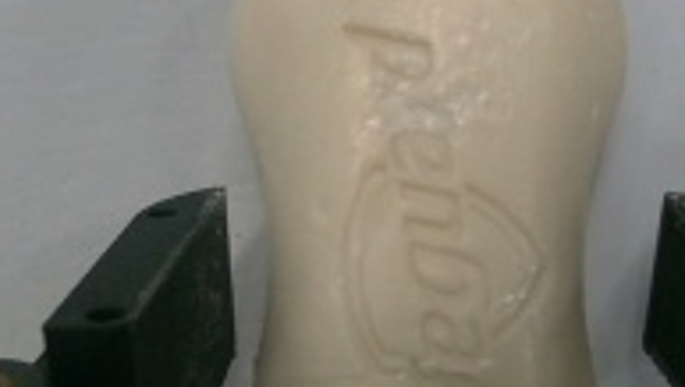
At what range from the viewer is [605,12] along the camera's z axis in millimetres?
93

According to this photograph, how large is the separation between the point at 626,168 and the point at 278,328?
0.07m

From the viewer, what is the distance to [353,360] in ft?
0.26

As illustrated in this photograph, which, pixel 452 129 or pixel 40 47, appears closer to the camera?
pixel 452 129

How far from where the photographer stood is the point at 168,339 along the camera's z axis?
79mm

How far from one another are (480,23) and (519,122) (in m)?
0.01

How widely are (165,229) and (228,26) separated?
0.05 m

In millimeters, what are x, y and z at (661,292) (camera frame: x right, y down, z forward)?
(41, 13, 96)

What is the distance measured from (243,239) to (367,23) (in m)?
0.04

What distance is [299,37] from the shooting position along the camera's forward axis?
0.292 ft

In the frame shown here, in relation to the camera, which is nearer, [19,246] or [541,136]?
[541,136]

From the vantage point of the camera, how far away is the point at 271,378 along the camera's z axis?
84 millimetres

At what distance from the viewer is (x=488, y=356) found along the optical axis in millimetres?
78

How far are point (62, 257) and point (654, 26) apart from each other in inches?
3.93

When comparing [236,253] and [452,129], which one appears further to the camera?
[236,253]

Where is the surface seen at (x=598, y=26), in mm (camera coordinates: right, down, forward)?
(30, -19, 91)

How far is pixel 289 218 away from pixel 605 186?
0.06m

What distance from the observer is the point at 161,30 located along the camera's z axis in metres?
0.13

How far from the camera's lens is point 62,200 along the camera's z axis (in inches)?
4.82

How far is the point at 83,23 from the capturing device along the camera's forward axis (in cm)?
12.8

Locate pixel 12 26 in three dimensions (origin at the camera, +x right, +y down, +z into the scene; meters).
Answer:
(-0.052, -0.026, 0.128)
